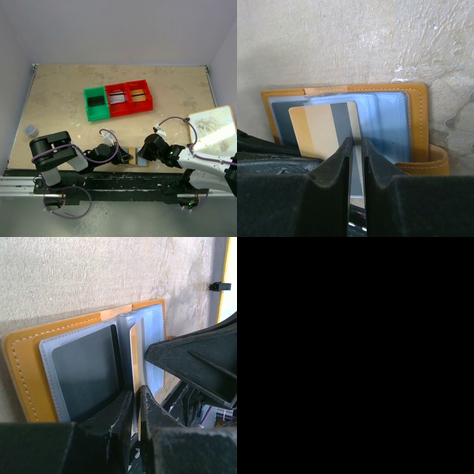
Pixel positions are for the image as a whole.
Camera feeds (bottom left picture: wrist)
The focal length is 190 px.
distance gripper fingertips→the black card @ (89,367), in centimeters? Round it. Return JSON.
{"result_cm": 5}
